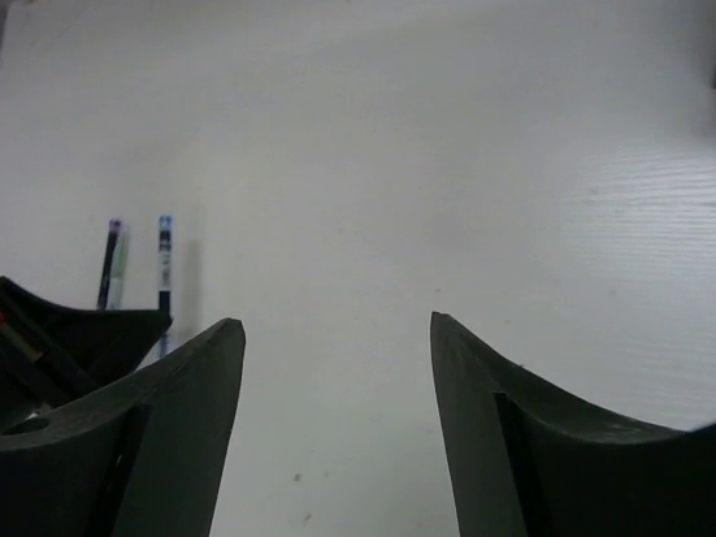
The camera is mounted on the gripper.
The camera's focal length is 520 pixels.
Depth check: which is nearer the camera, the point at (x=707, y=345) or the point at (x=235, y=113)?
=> the point at (x=707, y=345)
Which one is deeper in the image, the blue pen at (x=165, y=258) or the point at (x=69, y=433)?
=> the blue pen at (x=165, y=258)
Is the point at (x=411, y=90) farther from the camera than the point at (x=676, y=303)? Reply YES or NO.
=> YES
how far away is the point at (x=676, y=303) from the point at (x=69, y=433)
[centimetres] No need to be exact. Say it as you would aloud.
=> twenty-nine centimetres
